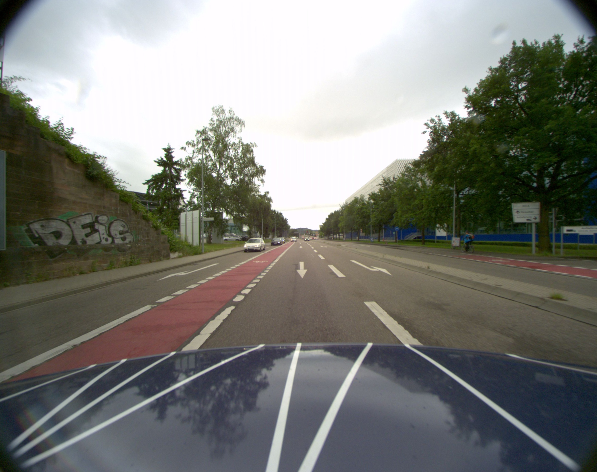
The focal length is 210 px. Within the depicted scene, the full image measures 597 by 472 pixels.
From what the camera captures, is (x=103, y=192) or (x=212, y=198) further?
(x=212, y=198)

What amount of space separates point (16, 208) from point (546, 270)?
2130 centimetres

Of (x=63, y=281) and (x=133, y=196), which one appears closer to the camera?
(x=63, y=281)

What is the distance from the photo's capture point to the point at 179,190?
29331mm

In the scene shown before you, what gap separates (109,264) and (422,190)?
123 ft

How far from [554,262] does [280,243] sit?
31.8m

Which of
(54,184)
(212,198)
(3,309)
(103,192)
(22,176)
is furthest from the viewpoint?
(212,198)

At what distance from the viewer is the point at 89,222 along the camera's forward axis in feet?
28.4

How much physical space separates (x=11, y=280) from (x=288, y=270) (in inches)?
353

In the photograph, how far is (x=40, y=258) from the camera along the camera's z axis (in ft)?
22.8

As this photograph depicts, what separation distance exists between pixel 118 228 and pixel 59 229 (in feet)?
8.07

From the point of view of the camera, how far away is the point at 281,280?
7.96m

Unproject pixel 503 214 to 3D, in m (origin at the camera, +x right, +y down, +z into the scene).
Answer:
(21.83, -2.54, 22.48)

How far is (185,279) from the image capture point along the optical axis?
8559 mm

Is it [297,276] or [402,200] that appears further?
[402,200]

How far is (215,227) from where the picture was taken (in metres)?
33.9

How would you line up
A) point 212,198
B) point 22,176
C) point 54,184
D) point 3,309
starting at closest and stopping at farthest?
point 3,309
point 22,176
point 54,184
point 212,198

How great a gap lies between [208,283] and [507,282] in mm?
11004

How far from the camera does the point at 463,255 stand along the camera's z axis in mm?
17834

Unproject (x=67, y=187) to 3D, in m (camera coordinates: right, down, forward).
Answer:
(-8.70, -1.89, 7.84)

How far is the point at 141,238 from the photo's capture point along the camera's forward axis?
11.5 meters

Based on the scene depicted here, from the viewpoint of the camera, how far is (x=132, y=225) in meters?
10.9

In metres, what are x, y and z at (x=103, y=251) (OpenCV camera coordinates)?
(-8.59, 0.59, 9.17)
